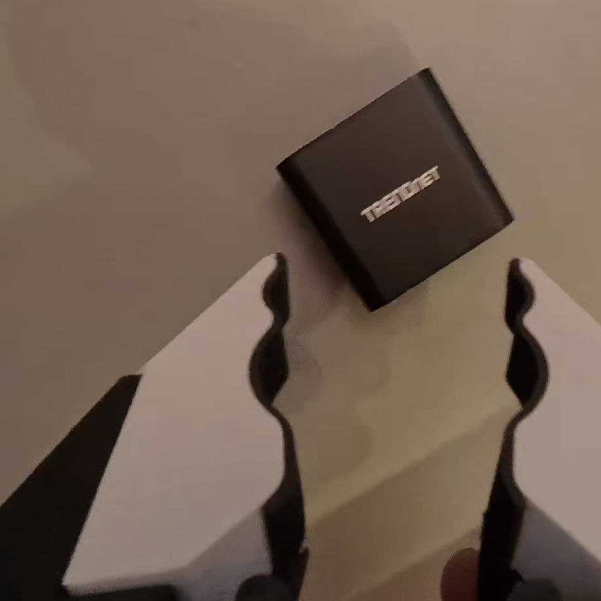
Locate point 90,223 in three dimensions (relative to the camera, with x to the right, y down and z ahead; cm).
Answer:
(-6.3, -2.4, 18.3)

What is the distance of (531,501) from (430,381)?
0.378 ft

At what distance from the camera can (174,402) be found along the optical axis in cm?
9.0

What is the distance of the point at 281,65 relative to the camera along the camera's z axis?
168mm

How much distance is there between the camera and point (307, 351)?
0.182 metres

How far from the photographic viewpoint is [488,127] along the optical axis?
164mm

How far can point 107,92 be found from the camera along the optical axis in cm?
17.5

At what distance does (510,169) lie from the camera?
165 millimetres

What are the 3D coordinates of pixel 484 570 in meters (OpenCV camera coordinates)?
(0.070, 0.101, 0.184)

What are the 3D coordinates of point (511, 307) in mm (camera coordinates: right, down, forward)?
(54, 2, 123)

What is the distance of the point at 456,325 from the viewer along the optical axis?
0.574 ft

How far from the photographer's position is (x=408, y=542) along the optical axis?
18.9 cm

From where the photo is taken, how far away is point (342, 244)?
0.155 meters
